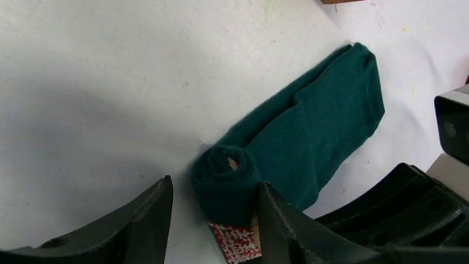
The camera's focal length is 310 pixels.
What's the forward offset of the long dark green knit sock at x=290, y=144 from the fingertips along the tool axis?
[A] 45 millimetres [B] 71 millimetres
A
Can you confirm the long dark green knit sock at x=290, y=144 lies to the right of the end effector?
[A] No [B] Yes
B
